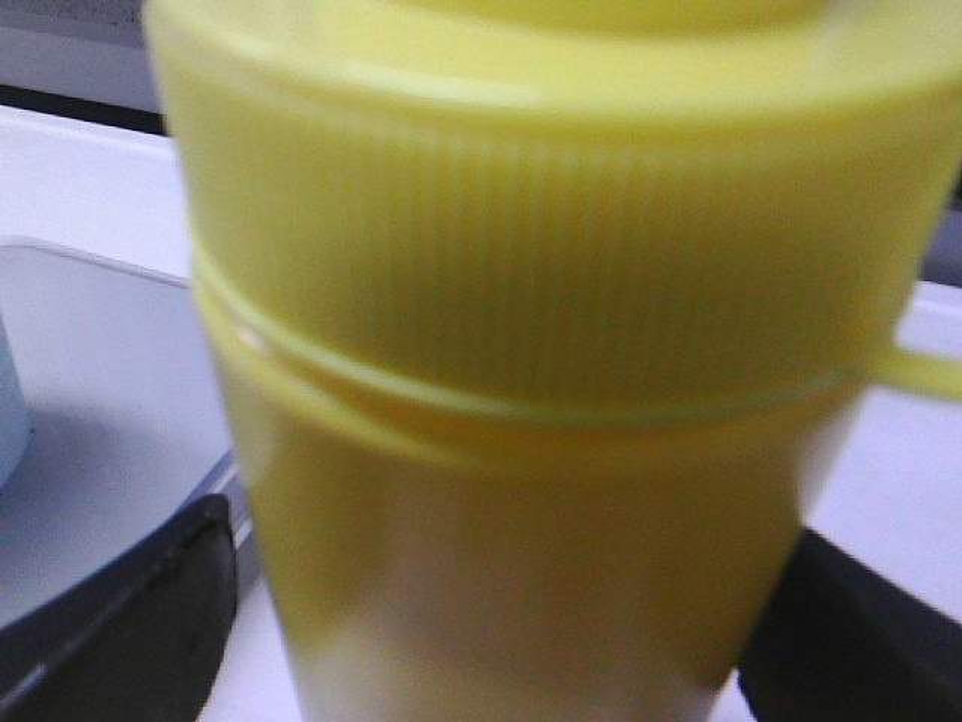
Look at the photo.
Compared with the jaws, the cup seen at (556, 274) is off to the right.
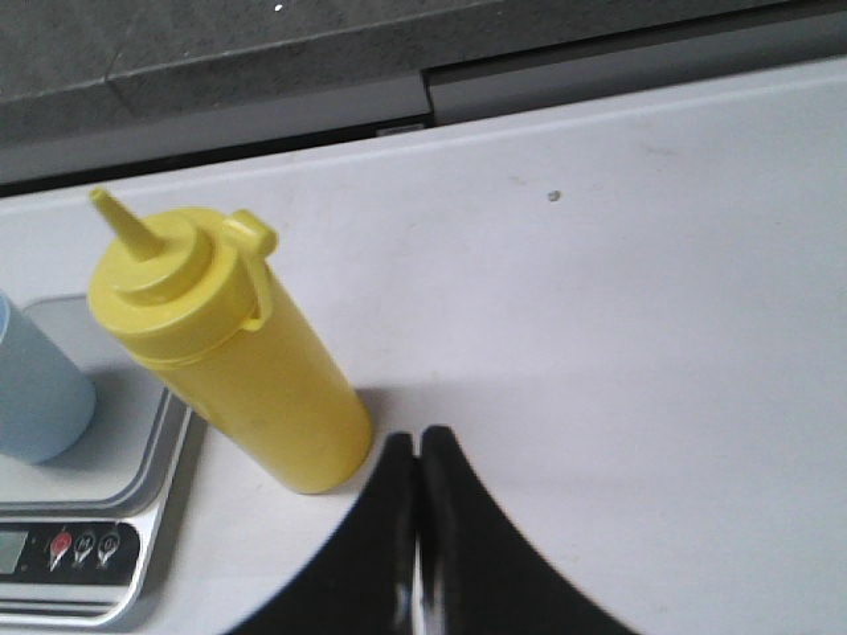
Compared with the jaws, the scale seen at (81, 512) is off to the left.
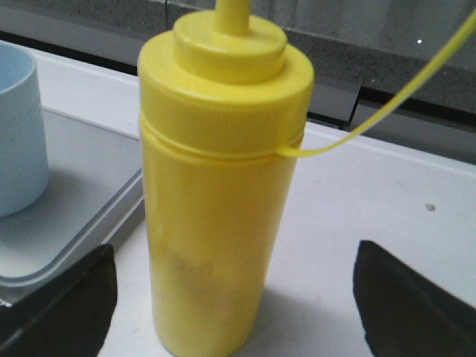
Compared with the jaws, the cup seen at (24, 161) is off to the left.
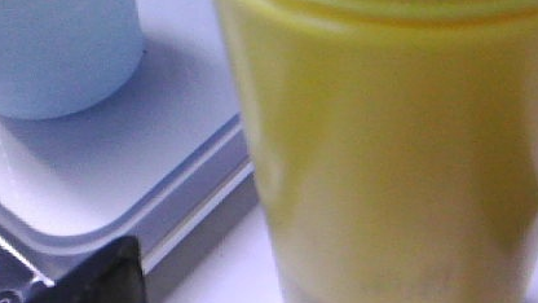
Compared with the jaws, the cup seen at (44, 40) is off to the left.
